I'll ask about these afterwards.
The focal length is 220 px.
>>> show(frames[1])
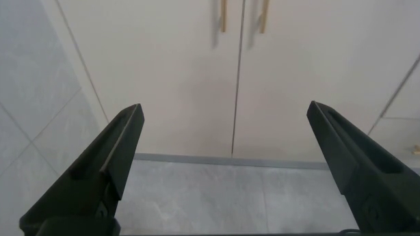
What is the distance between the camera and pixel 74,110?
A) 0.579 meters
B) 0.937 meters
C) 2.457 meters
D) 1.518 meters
A

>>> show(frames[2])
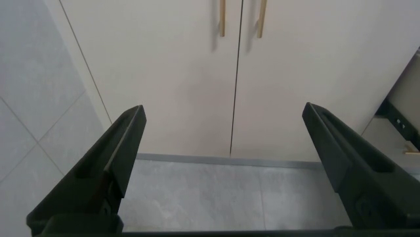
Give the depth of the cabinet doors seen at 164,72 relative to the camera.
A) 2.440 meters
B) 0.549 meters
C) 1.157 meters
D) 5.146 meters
B

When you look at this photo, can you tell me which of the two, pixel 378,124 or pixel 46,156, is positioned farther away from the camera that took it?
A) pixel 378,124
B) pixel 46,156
A

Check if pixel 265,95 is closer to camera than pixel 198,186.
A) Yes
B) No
A

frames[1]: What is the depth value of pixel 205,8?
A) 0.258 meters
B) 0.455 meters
B

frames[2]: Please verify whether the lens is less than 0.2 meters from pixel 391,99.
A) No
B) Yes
A

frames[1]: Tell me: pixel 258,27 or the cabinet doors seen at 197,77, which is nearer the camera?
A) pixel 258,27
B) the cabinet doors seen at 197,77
A

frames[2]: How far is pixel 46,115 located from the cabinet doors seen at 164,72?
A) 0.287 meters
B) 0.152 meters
A

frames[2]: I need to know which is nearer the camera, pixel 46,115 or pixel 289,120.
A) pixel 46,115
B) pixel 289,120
A

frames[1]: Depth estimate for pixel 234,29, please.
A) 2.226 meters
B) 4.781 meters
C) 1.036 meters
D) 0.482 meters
D

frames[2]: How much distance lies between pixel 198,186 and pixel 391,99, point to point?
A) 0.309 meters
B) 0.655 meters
B

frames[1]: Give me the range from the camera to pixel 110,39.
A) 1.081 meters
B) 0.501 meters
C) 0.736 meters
B

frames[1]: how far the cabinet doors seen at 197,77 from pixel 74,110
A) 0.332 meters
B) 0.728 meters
A

